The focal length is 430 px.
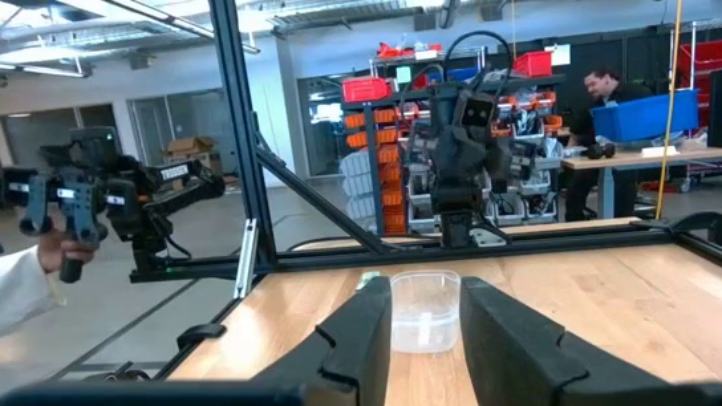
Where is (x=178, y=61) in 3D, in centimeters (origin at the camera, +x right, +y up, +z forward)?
(-225.4, 174.7, 548.4)

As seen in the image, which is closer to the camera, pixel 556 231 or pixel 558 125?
pixel 556 231

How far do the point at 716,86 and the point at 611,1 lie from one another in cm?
318.3

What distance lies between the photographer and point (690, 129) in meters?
2.186

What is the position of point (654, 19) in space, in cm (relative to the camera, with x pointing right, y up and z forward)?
(321.6, 201.0, 457.7)

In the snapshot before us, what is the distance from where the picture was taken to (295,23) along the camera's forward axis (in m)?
5.236

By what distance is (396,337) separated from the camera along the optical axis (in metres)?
0.486

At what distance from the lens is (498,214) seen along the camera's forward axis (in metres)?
2.310

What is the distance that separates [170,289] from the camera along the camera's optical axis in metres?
3.519

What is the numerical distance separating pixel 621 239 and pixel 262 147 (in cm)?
65.1

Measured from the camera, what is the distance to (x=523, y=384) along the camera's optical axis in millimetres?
66

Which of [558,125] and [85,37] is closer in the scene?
[558,125]

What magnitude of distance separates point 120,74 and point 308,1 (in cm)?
257.2

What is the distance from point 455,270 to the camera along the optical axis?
27.85 inches

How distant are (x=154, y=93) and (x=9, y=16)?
1.463 meters

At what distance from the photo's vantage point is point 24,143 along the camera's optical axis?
18.166ft

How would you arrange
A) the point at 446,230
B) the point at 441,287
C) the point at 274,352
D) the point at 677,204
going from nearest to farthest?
the point at 274,352 → the point at 441,287 → the point at 446,230 → the point at 677,204
